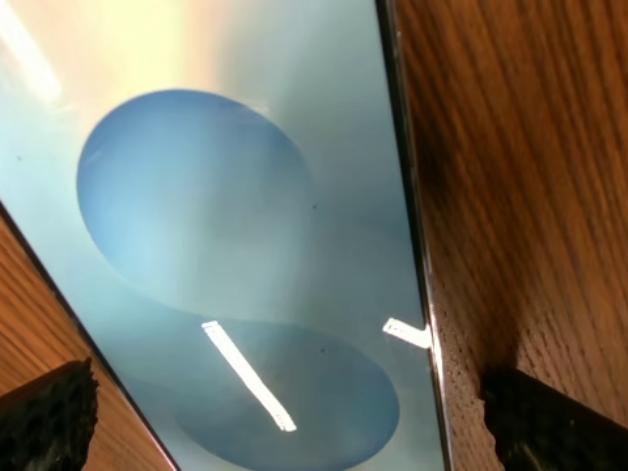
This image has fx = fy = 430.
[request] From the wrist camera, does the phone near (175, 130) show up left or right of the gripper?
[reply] left
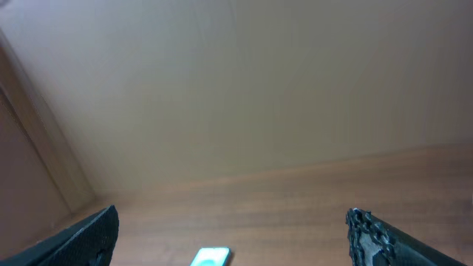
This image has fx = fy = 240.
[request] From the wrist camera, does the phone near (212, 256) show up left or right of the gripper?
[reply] left
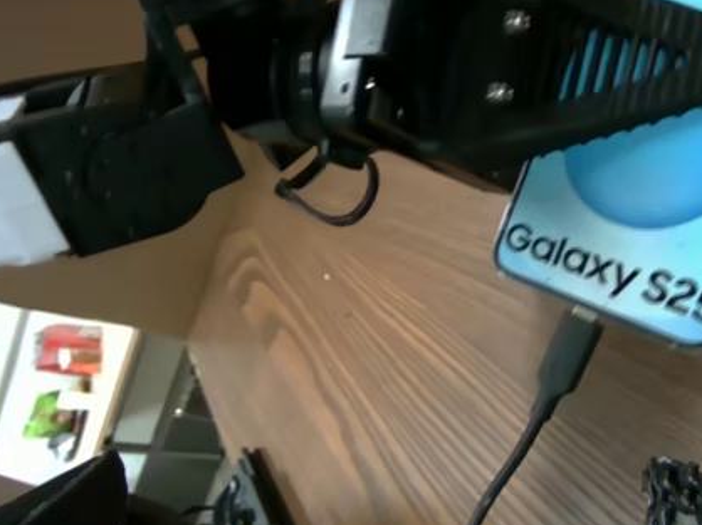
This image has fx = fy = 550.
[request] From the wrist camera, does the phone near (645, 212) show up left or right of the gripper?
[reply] right
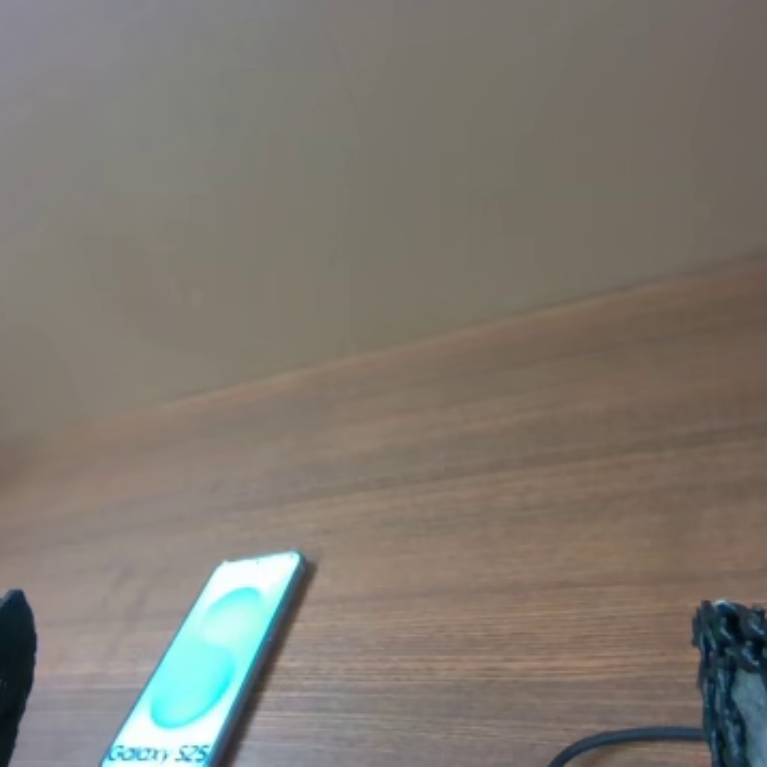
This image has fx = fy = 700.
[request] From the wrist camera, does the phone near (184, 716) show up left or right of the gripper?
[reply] left
